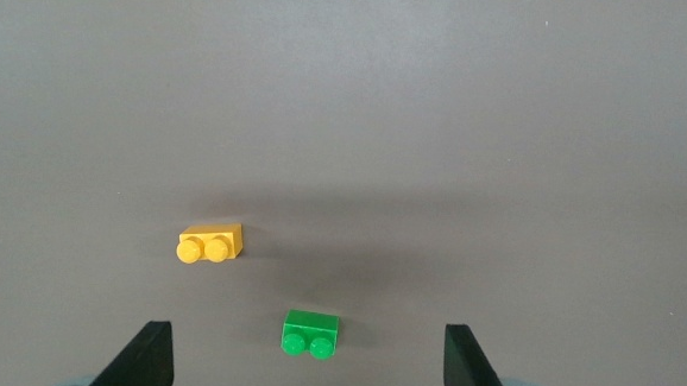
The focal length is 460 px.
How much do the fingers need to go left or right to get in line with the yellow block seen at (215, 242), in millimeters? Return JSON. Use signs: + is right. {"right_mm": -126}
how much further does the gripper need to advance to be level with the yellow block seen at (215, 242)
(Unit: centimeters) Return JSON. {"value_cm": 33.4}
